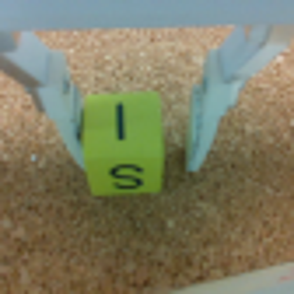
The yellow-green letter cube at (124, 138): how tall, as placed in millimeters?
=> about 36 mm
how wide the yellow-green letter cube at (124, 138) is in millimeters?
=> about 34 mm
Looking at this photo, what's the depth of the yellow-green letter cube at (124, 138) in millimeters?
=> about 156 mm
